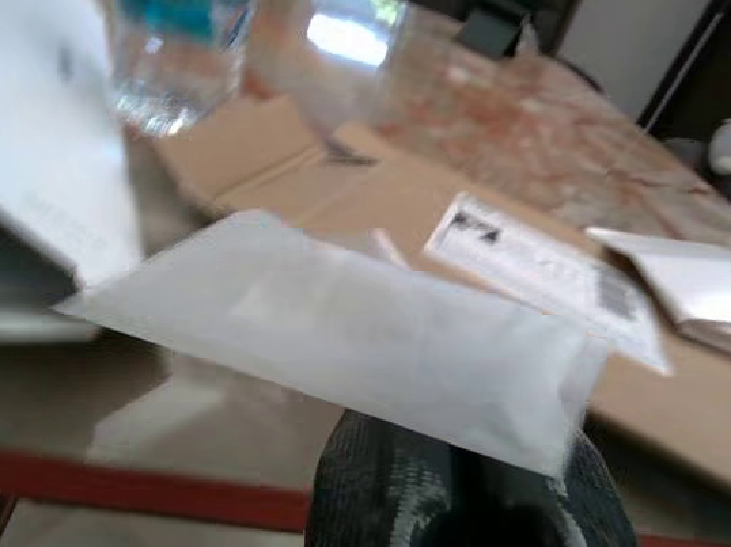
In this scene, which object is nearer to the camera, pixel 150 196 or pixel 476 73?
pixel 150 196

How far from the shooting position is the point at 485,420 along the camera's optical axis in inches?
2.60

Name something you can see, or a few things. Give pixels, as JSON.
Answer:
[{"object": "small clear plastic bag", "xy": [351, 334]}]

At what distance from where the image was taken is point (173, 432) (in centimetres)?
12.8

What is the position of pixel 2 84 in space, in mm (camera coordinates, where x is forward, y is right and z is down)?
(183, -115, -60)

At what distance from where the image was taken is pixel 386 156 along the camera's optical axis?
0.296 meters

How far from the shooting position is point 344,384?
0.077 metres

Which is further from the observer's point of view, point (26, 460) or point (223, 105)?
point (223, 105)

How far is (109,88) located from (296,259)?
0.579ft

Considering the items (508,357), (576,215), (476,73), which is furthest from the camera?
(476,73)

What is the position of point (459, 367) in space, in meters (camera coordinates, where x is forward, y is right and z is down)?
(0.074, 0.013, 0.013)

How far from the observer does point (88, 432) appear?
0.123 meters

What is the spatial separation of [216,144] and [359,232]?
7.4 centimetres

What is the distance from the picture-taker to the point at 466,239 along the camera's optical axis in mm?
239

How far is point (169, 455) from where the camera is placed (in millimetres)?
124

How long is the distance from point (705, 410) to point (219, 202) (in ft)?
0.607

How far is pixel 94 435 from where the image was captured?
0.123 meters

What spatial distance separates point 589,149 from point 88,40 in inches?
16.62
